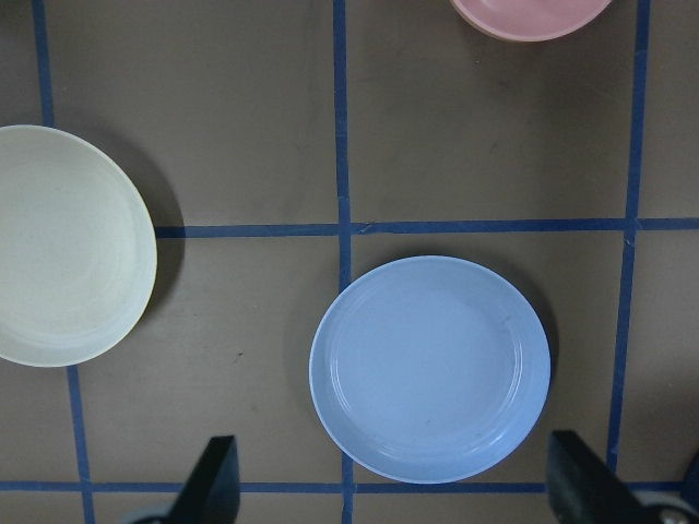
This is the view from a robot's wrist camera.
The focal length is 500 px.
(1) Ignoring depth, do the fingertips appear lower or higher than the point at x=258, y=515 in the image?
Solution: higher
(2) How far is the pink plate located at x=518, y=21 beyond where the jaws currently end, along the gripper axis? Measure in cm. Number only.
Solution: 24.2
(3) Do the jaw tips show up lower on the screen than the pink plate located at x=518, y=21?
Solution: yes
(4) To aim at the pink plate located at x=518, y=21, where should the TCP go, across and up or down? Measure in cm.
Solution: 11.3 right, 21.9 up
